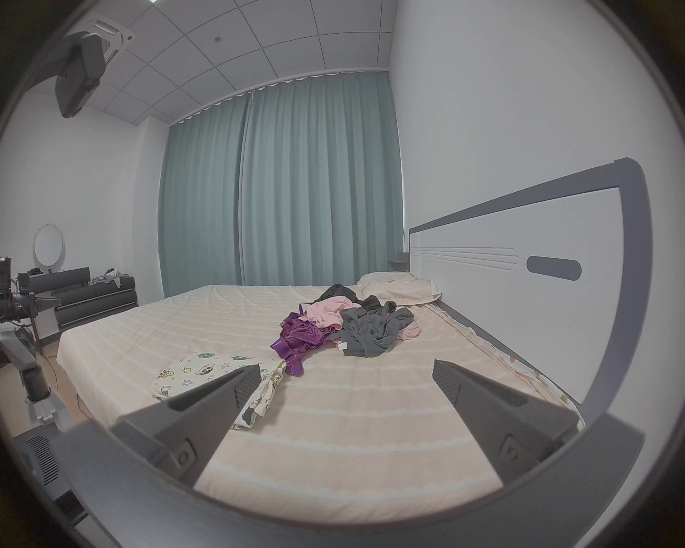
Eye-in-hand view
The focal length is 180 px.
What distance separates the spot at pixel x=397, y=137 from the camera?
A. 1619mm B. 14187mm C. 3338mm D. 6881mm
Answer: A.
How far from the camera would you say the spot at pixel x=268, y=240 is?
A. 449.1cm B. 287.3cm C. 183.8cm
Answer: C.
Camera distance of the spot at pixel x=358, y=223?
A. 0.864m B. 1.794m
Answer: B.
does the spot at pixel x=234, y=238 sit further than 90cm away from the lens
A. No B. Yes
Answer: B.
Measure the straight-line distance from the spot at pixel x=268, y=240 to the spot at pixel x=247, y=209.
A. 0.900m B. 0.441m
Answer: B.
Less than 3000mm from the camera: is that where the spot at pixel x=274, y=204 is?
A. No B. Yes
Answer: B.
